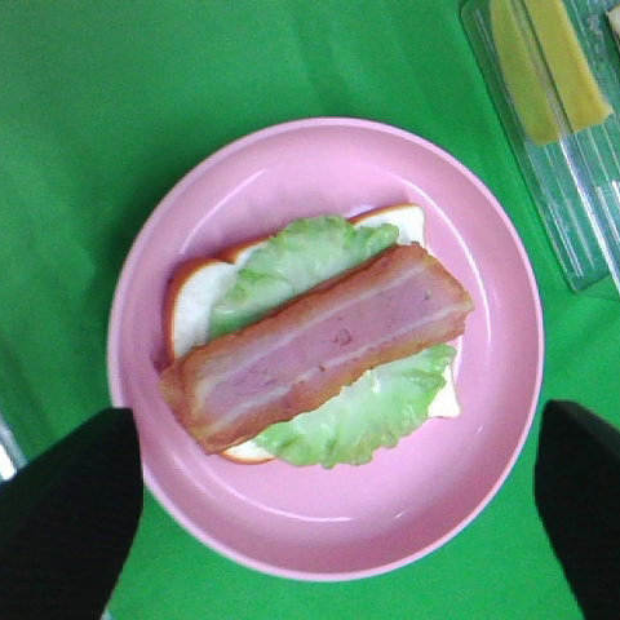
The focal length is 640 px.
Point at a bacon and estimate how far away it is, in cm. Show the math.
Location: (398, 304)
Opposite edges: (176, 417), (452, 277)
Size in the image = sqrt((452 - 176)^2 + (417 - 277)^2) = 309 px
Real size: about 13.9 cm
Depth = focal length * real size / size in the image = 640 * 13.9 / 309 = 28.8 cm
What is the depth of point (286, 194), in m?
0.298
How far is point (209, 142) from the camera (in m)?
0.295
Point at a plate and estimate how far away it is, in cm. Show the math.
Location: (315, 523)
Opposite edges: (240, 140), (415, 558)
Size in the image = sqrt((415 - 240)^2 + (558 - 140)^2) = 453 px
Real size: about 20.8 cm
Depth = focal length * real size / size in the image = 640 * 20.8 / 453 = 29.4 cm
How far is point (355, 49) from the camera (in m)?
0.320
